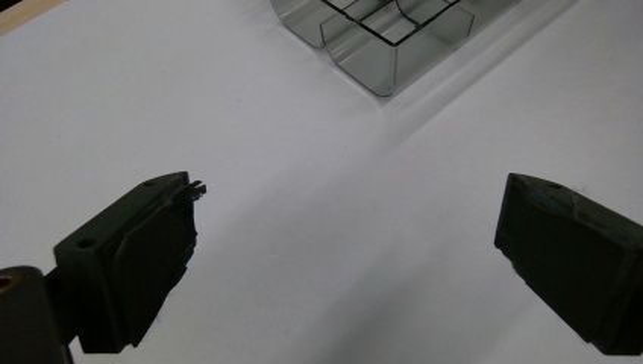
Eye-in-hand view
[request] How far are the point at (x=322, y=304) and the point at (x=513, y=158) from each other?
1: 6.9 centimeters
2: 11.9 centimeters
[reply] 2
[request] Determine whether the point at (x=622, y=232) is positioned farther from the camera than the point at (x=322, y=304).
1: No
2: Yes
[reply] 1
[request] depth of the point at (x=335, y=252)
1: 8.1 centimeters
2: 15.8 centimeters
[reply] 2
